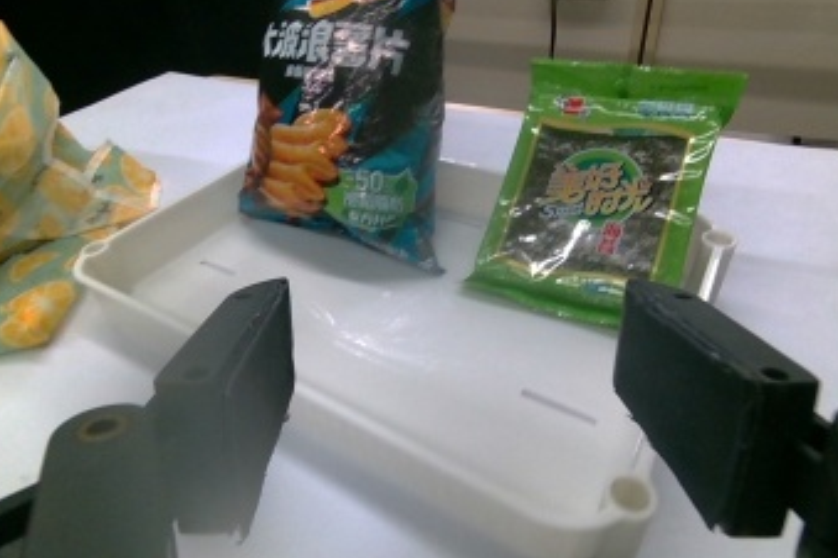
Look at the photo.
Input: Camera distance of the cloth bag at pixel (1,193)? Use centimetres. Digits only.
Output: 33.1
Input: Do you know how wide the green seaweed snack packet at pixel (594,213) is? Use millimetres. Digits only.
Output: 103
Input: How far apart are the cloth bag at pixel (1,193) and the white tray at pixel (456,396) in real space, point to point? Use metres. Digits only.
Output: 0.306
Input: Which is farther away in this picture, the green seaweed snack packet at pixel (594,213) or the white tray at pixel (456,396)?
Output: green seaweed snack packet
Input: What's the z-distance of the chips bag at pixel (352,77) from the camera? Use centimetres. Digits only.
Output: 29.0
